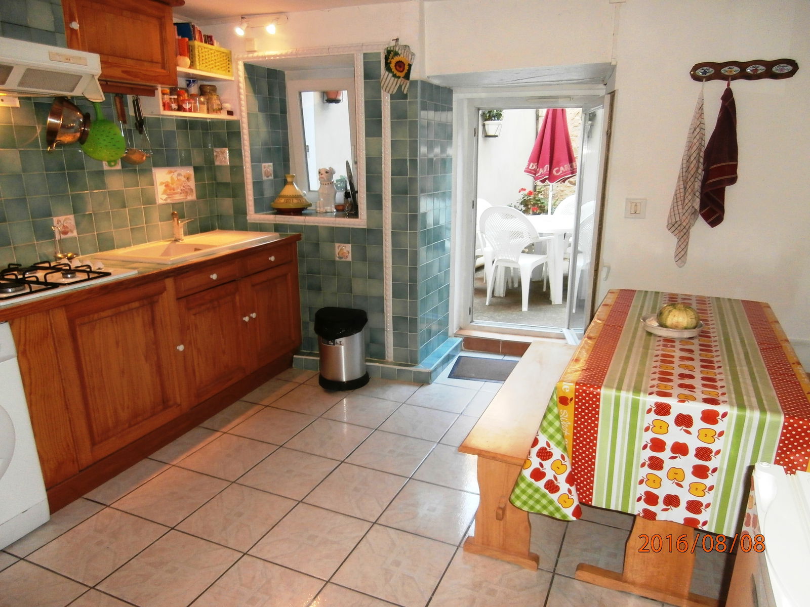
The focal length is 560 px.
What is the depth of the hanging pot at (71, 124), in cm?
247.1
